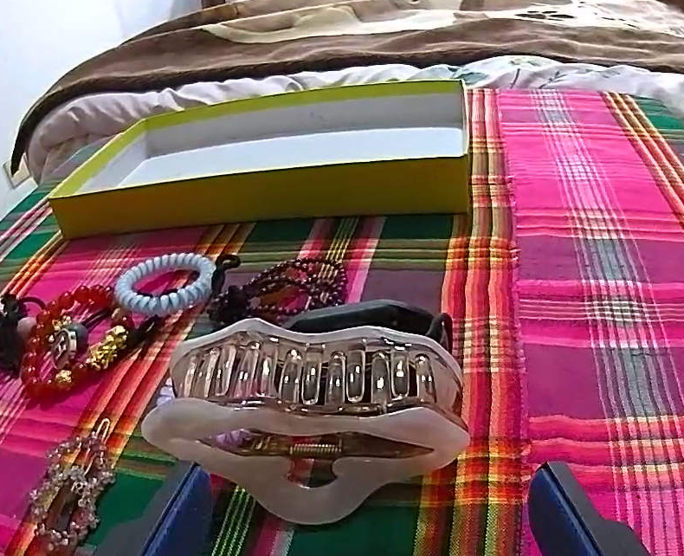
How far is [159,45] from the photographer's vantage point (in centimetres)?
95.0

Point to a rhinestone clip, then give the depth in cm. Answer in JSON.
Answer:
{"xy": [72, 489], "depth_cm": 16.4}

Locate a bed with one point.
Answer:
(457,22)

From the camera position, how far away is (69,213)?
33.1cm

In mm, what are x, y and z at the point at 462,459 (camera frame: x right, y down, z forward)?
(38, 57, 159)

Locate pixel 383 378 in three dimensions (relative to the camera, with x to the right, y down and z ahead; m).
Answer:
(0.011, 0.026, 0.138)

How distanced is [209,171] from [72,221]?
4.30 inches

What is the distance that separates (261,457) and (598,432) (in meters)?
0.110

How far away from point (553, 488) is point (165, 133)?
43.7 centimetres

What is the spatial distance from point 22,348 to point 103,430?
86 mm

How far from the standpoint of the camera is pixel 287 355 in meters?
0.145

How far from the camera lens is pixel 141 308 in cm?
23.5

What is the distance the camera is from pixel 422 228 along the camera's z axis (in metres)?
0.278

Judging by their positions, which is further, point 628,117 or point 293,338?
point 628,117

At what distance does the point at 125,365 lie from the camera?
0.225 m

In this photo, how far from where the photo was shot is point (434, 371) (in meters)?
0.139

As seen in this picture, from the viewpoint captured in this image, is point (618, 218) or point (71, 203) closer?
point (618, 218)

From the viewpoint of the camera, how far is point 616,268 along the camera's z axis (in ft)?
0.743

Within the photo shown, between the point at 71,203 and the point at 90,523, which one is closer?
the point at 90,523
